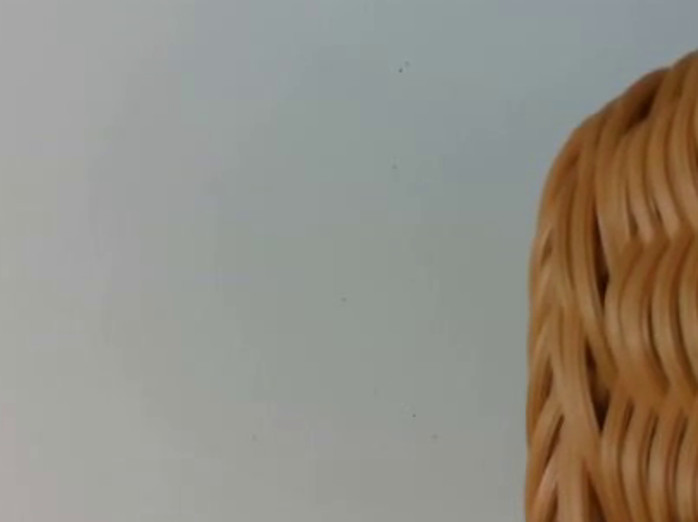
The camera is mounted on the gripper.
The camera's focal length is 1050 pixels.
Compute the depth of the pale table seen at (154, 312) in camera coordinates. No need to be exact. 34 cm
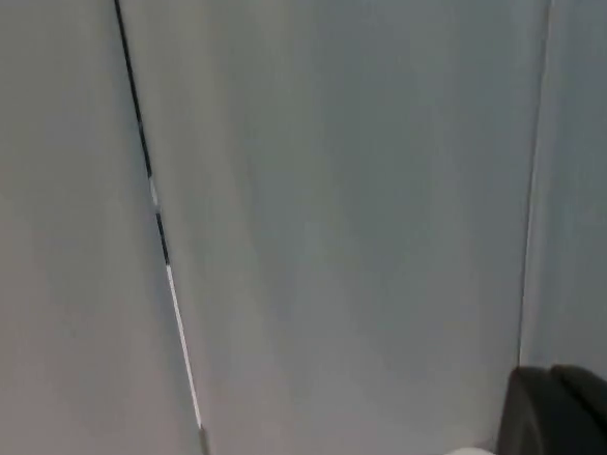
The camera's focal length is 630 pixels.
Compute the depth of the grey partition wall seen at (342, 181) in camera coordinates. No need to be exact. 60 cm
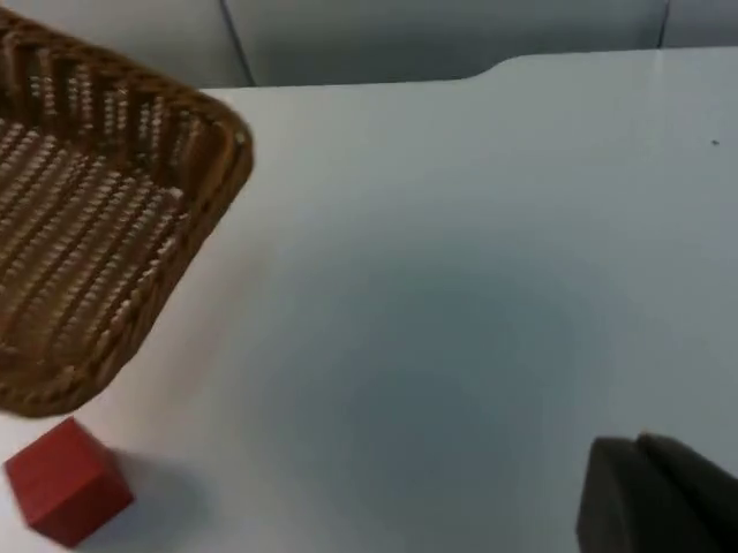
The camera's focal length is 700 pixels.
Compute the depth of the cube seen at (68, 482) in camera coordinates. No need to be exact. 41 cm
